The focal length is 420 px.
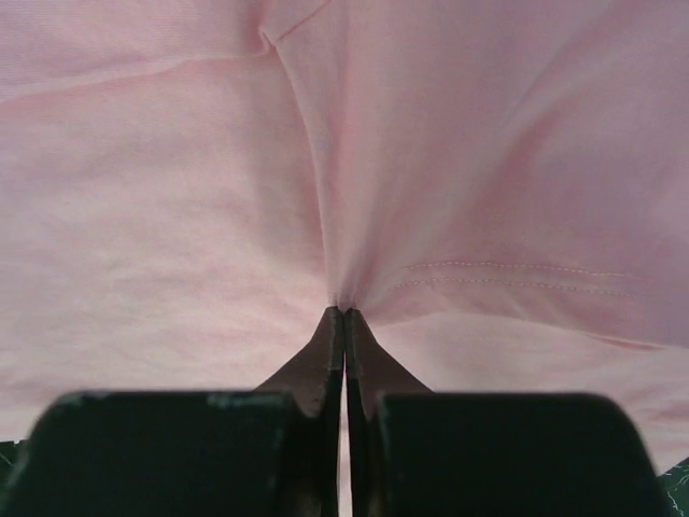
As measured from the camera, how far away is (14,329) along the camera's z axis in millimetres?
206

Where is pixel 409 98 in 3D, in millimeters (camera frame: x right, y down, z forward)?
(20, -54, 137)

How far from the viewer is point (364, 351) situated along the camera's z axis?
0.10m

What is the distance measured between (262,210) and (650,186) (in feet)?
0.46

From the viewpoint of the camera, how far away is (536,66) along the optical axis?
13.0 centimetres

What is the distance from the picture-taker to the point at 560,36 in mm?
124

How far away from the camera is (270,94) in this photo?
138mm

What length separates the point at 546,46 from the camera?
126 millimetres

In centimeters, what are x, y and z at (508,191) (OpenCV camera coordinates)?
(5.9, -2.6, 15.4)

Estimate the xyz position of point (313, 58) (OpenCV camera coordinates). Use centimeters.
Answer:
(-1.1, -6.3, 13.0)

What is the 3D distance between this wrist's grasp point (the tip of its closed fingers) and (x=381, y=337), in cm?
4.4

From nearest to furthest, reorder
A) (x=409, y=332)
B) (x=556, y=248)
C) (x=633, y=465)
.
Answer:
(x=633, y=465) < (x=556, y=248) < (x=409, y=332)

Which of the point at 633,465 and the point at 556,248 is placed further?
the point at 556,248

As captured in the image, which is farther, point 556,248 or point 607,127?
point 556,248

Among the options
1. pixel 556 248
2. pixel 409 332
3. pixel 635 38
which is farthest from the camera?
pixel 409 332

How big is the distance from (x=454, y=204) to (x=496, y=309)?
55 millimetres

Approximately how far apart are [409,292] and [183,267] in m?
0.10

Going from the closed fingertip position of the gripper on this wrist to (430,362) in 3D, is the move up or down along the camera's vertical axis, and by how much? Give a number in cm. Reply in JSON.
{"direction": "down", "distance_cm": 2.7}

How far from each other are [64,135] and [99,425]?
0.15 m

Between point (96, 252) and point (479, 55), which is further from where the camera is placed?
point (96, 252)

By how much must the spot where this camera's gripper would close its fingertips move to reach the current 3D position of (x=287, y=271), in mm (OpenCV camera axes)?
(-23, -16, 24)

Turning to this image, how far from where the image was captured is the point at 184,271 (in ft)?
0.58

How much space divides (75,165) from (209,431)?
0.523 feet

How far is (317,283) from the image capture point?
176 millimetres

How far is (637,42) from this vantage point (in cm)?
12.4

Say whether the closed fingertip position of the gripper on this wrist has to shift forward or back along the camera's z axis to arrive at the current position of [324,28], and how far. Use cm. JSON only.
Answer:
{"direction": "back", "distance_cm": 2.3}
